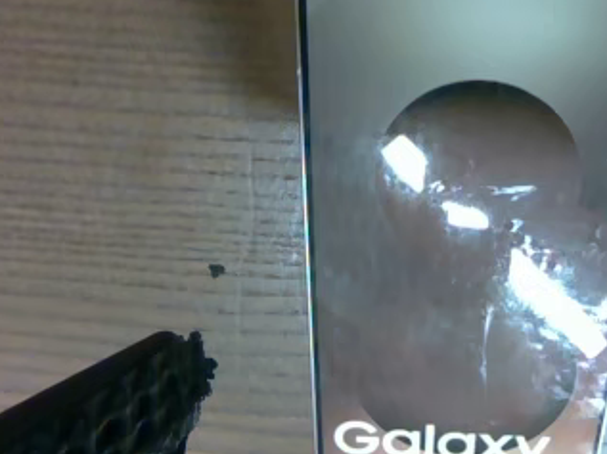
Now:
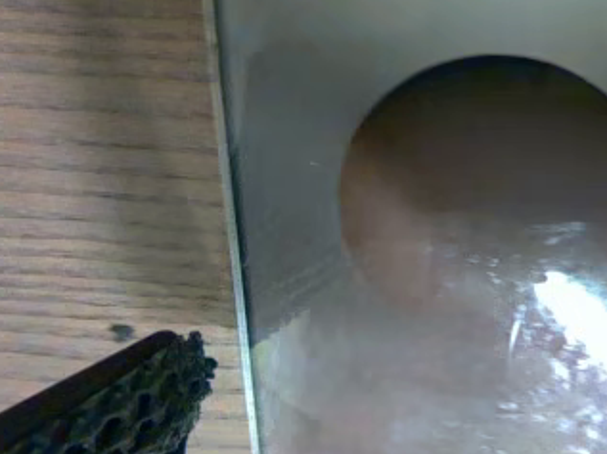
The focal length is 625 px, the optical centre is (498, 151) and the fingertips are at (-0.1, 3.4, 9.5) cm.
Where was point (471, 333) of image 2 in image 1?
[462, 261]
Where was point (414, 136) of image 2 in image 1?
[427, 130]
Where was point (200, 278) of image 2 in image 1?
[275, 230]
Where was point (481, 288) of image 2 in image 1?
[469, 230]
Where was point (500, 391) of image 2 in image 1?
[482, 303]
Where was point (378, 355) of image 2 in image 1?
[398, 277]
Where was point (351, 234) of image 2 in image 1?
[383, 194]
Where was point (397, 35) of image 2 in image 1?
[417, 67]
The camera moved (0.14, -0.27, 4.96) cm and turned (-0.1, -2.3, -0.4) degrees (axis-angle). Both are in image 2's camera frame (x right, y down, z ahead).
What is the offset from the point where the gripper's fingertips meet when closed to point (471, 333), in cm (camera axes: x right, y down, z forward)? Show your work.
Match in image 1: (462, 261)
Lens distortion: small
Without the rotation = (462, 261) rotated by (0.1, 2.3, 0.4) degrees = (486, 260)
Parallax in y = 260 - 333 = -73 px
Pixels from centre = 260 - 151 = 109 px
Depth = (focal length × move down - pixels from centre × move ahead) / parallax = (625 × (-0.27) - 109 × 4.96) / (-73) = (-168.75 - 540.64) / (-73) = -709.39 / (-73) = 9.7 cm
Right of the camera = (x - centre x) × depth / focal length = (471 - 498) × 9.7 / 625 = -0.4 cm
Down from the camera = (y - centre y) × depth / focal length = (333 - 151) × 9.7 / 625 = 2.8 cm
From the fingertips = (right, down, depth) - fingertips = (-0.4, 2.8, 9.7) - (-0.1, 3.4, 9.5) = (-0.3, -0.6, 0.2) cm
Is that point where the fingertips would close? yes
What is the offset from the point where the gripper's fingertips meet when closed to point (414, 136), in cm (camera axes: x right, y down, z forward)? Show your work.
Match in image 1: (427, 130)
Lens distortion: small
Without the rotation = (427, 130) rotated by (0.1, 2.3, 0.4) degrees = (452, 129)
Parallax in x = 452 - 414 = 38 px
Pixels from centre = 452 - 498 = -46 px
Depth = (focal length × move right - pixels from centre × move ahead) / parallax = (625 × 0.14 - (-46) × 4.96) / 38 = (87.5 - (-228.16)) / 38 = 315.66 / 38 = 8.3 cm
Right of the camera = (x - centre x) × depth / focal length = (414 - 498) × 8.3 / 625 = -1.1 cm
Down from the camera = (y - centre y) × depth / focal length = (136 - 151) × 8.3 / 625 = -0.2 cm
From the fingertips = (right, down, depth) - fingertips = (-1.1, -0.2, 8.3) - (-0.1, 3.4, 9.5) = (-1.0, -3.6, -1.2) cm
Is that point where the fingertips would close? no
